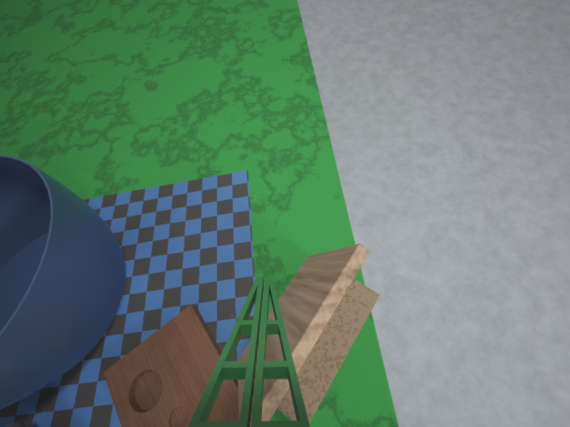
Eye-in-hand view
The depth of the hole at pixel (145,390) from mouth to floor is 0.3 inches.
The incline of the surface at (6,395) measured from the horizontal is 83 degrees.
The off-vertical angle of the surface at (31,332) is 2 degrees.
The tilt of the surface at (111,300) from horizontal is 71 degrees.
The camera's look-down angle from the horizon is 63 degrees.
